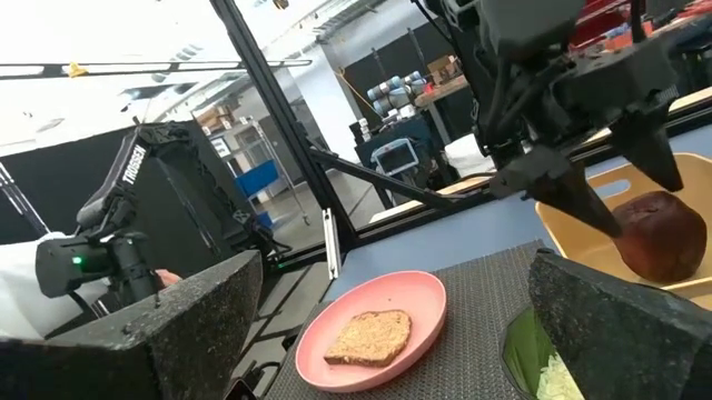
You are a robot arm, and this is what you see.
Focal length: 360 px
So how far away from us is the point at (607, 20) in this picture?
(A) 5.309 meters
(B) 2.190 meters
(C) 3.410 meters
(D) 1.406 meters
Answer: C
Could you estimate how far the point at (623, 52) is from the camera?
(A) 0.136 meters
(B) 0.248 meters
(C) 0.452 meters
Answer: B
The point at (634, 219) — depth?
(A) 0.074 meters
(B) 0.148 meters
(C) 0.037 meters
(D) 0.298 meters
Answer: D
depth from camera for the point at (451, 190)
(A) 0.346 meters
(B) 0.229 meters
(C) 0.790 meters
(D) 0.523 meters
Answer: C
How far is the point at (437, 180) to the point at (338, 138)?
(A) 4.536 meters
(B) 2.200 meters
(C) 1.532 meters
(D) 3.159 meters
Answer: B
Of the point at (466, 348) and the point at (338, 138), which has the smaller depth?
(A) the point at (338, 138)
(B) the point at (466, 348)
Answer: B
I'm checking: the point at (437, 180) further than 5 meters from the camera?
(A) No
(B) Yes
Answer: A
